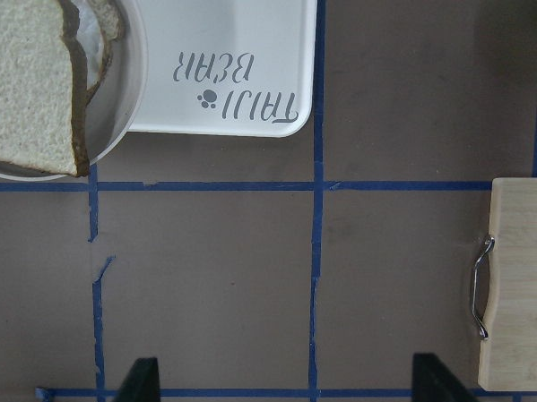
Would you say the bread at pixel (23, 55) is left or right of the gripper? Left for the bread at pixel (23, 55).
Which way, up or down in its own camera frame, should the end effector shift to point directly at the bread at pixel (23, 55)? Looks like up.
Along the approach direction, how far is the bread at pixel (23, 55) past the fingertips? About 5.4 inches along the axis.
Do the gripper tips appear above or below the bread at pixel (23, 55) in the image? The gripper tips appear below the bread at pixel (23, 55) in the image.
